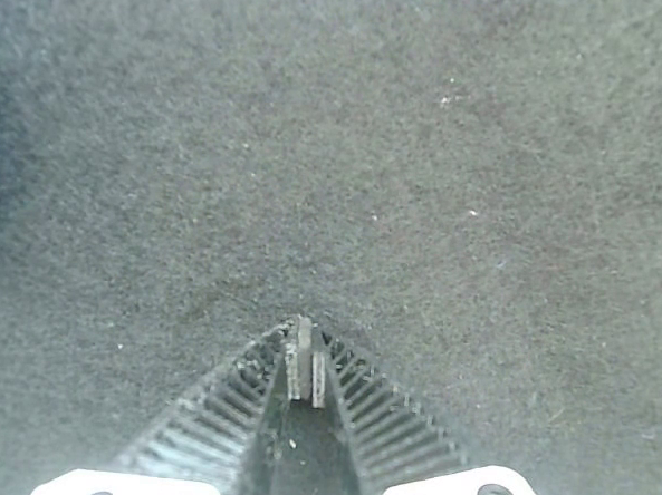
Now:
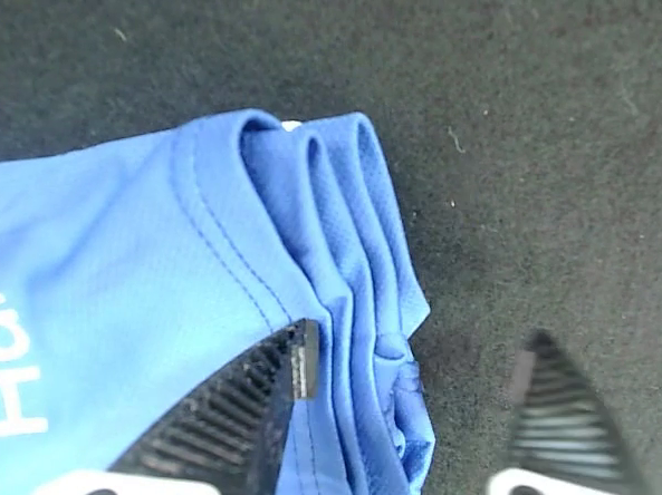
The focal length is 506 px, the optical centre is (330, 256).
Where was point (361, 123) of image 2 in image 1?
out of view
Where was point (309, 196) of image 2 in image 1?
out of view
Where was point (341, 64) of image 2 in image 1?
out of view
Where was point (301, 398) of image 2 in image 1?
moved
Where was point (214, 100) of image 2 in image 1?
out of view
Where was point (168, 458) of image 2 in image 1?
moved
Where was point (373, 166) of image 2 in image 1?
out of view
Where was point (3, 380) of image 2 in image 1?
out of view
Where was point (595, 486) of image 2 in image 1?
on the gripper
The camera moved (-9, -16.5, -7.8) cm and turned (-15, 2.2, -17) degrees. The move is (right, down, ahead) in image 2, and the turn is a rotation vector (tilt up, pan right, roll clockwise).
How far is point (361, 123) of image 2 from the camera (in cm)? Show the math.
Same point in image 1: out of view, so can't triangulate
Estimated depth ~ 11.5 cm
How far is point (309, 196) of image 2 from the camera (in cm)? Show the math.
Same point in image 1: out of view, so can't triangulate
Estimated depth ~ 11.4 cm
